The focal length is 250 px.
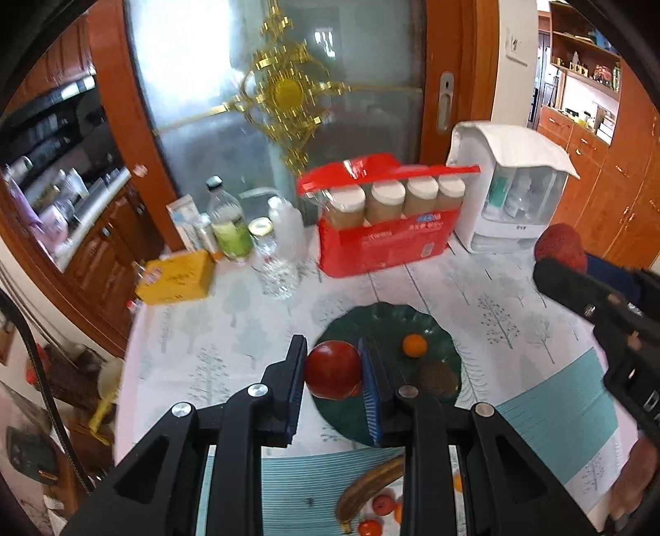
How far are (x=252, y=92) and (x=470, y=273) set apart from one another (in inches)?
23.40

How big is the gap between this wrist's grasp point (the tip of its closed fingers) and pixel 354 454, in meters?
0.278

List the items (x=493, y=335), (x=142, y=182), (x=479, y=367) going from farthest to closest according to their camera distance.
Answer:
1. (x=142, y=182)
2. (x=493, y=335)
3. (x=479, y=367)

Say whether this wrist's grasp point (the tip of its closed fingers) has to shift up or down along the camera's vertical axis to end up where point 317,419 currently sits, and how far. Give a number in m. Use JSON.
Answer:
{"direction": "down", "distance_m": 0.175}

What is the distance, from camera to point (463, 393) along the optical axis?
1.117ft

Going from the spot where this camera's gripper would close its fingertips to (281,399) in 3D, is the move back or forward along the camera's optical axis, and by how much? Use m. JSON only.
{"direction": "back", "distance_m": 0.056}

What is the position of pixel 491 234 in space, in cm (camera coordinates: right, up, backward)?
(35.0, 9.6, -45.7)

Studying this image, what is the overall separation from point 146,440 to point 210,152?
1.874ft

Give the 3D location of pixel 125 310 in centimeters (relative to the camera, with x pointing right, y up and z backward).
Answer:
(-119.0, -18.4, -112.6)

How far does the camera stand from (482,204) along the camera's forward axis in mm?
416

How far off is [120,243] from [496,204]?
1792 mm

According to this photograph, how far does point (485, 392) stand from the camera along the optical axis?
333 mm

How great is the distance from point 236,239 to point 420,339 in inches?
15.95

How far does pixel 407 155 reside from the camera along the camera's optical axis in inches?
21.83

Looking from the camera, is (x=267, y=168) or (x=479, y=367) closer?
(x=479, y=367)

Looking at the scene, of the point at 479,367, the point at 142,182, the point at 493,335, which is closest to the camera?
the point at 479,367

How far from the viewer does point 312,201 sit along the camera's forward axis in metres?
0.362

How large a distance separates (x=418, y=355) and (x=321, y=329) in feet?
0.565

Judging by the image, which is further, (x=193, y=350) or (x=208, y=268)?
(x=208, y=268)

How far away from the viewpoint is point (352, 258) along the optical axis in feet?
1.499

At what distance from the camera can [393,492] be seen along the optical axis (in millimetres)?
255

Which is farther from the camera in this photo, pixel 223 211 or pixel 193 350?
pixel 223 211

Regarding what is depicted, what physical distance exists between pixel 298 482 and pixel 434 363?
26.3 cm

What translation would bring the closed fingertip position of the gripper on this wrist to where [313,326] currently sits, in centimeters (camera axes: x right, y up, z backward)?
(-2.7, -4.9, -31.4)

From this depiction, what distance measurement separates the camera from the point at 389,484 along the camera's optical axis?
26.4 cm

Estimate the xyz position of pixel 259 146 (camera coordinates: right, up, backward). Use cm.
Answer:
(-15.1, 29.0, -48.6)

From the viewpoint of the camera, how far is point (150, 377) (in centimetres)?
38.1
